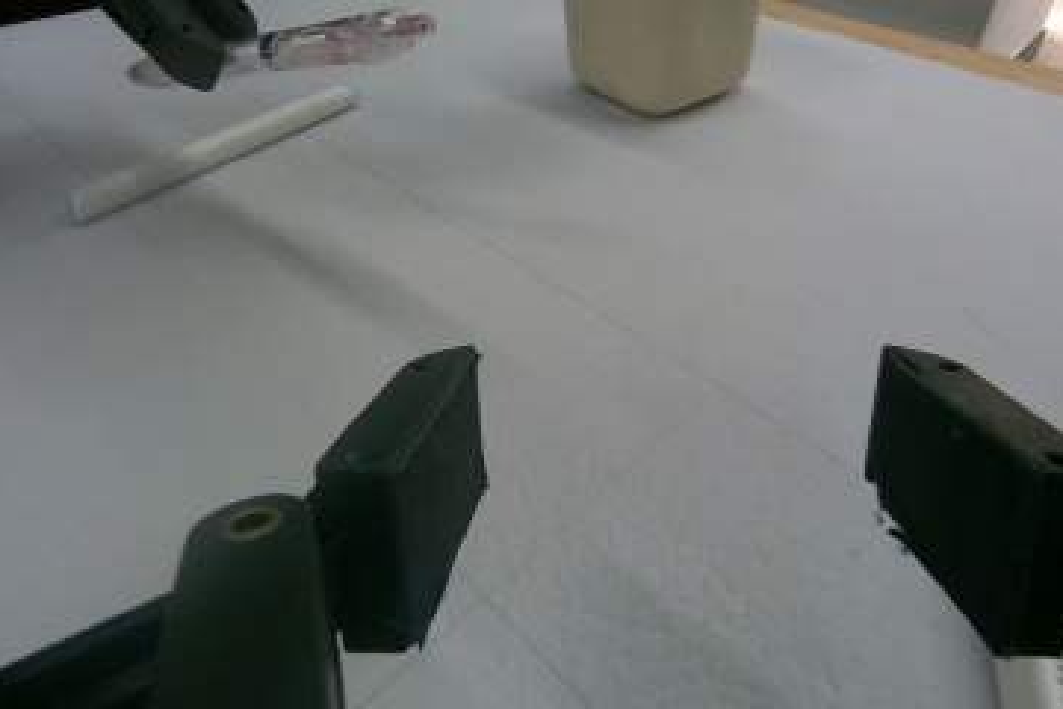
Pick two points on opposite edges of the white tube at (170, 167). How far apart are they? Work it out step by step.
True span ≈ 13.8 cm
Edges: (71, 209), (354, 91)
Span in pixels = √((354 - 71)² + (209 - 91)²) = 307 px
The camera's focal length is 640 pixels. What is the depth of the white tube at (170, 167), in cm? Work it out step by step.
Depth = focal length × true span / span in pixels = 640 × 13.8 / 307 = 28.8 cm
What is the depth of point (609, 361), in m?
0.21
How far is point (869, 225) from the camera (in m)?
0.26
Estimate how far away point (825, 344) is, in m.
0.21
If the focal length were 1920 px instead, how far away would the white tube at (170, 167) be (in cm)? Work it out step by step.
Depth = focal length × true span / span in pixels = 1920 × 13.8 / 307 = 86.3 cm
